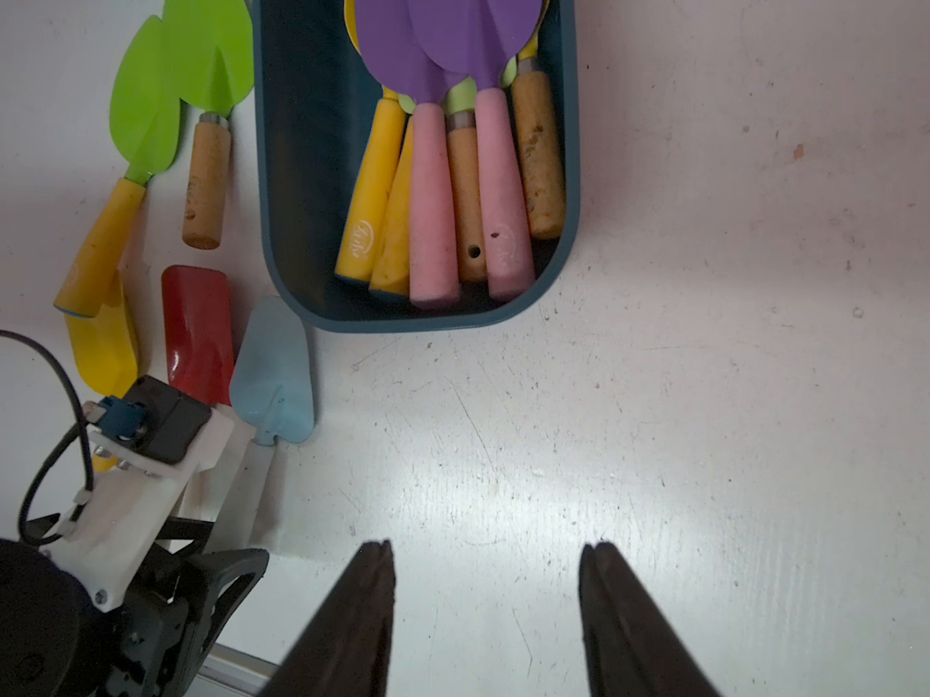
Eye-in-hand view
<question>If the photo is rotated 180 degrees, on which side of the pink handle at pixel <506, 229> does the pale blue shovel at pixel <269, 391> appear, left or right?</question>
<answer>right</answer>
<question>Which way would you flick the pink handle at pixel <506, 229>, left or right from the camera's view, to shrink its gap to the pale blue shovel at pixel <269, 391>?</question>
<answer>left</answer>
